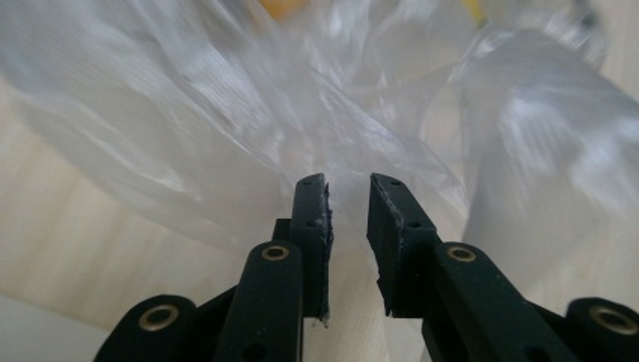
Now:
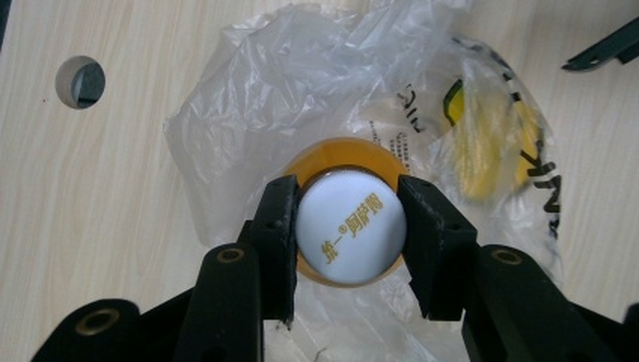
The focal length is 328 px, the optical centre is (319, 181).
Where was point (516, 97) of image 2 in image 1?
out of view
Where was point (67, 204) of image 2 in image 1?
out of view
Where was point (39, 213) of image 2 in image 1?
out of view
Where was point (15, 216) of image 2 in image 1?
out of view
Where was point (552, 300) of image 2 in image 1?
on the gripper
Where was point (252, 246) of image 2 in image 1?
on the gripper
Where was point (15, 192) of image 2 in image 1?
out of view
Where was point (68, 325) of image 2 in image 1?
on the gripper
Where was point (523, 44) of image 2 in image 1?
out of view
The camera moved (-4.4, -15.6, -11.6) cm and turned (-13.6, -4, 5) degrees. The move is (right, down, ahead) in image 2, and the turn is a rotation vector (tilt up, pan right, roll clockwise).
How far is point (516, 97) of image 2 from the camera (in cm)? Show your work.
In image 1: out of view, so can't triangulate
Estimated depth ≈ 21.6 cm
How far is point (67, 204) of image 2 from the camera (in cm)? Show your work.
In image 1: out of view, so can't triangulate
Estimated depth ≈ 30.2 cm
